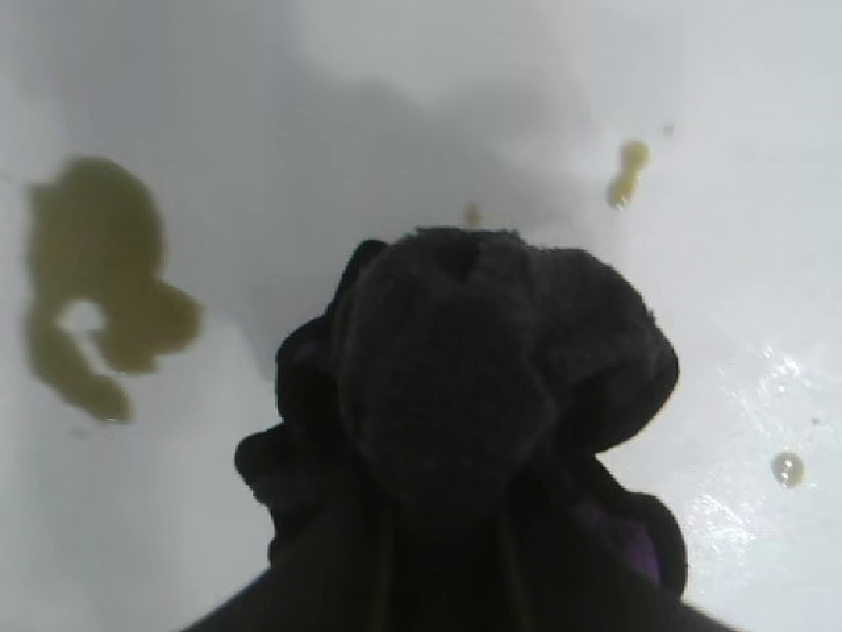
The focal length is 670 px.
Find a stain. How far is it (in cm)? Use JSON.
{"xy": [96, 283], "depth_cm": 19.7}
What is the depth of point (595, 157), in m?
0.17
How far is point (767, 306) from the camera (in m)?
0.17
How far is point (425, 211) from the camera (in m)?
0.18
